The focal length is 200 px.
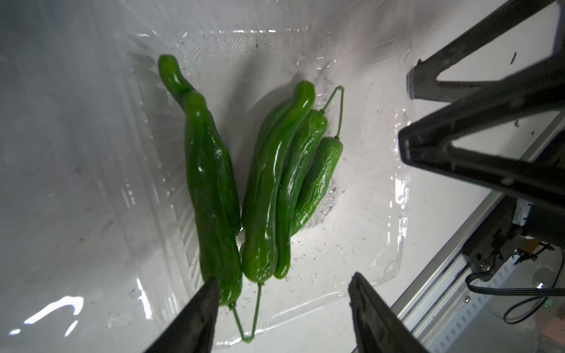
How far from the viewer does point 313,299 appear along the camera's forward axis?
18.8cm

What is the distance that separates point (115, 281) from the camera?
131mm

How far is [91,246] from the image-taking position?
0.402 ft

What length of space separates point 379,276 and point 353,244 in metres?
0.058

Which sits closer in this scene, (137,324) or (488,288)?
(137,324)

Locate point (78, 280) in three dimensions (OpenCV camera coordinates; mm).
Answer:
(-128, 63, 124)

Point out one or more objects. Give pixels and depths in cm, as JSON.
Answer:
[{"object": "small green peppers", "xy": [214, 183], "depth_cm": 10.3}]

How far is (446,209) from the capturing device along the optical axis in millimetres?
217

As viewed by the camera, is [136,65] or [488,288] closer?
[136,65]

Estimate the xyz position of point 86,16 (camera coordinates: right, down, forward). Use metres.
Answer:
(-0.097, -0.073, 0.098)

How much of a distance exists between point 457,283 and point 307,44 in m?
0.315

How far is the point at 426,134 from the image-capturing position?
0.072m

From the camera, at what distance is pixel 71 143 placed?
108 millimetres

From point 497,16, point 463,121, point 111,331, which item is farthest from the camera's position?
point 111,331

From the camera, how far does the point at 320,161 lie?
0.134 meters

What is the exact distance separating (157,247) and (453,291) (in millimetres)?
335

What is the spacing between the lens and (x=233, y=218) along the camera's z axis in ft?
0.374

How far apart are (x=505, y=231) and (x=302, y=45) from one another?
1.024 ft
